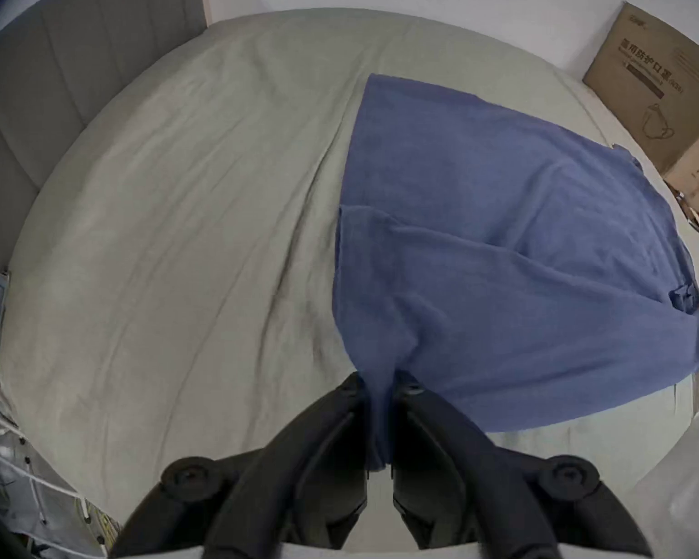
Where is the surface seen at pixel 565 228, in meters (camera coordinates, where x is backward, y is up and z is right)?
(-0.191, 0.049, 0.211)

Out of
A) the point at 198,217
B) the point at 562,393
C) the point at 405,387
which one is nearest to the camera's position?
the point at 405,387

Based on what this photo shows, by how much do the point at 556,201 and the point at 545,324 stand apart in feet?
0.478

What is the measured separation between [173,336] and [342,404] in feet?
0.445

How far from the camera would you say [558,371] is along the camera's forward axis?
0.462ft

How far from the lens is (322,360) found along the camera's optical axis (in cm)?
14.9

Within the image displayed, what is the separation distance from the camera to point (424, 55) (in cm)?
33.8

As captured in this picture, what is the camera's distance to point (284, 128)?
0.739 feet

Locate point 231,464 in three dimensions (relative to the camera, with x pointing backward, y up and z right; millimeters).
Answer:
(-58, -53, -35)

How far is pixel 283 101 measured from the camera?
24.7cm

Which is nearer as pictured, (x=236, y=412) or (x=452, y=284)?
(x=236, y=412)

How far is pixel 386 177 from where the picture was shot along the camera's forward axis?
202 mm

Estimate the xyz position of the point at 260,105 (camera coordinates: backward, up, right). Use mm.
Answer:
(-244, 197, -107)

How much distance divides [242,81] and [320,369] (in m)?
0.374

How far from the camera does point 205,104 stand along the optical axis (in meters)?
0.251

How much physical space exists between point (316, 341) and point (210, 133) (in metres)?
0.243

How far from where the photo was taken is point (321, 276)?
0.168 meters

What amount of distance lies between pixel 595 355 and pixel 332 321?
212 mm

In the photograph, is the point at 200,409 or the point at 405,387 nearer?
the point at 405,387

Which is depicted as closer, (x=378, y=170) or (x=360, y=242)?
(x=360, y=242)

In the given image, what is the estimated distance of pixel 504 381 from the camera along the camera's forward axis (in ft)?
0.468

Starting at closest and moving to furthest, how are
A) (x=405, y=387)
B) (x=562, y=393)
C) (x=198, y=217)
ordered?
(x=405, y=387) < (x=562, y=393) < (x=198, y=217)

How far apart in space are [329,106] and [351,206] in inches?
5.82
